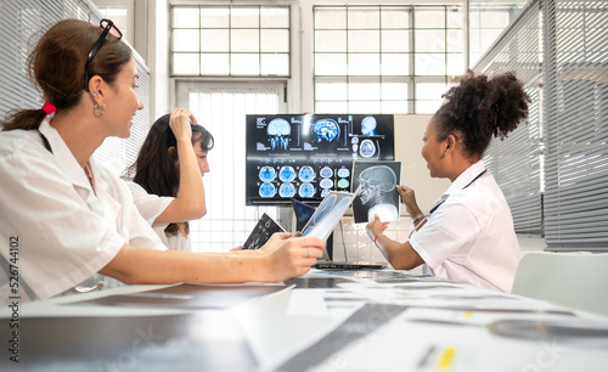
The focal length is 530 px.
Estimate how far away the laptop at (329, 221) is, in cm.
134.6
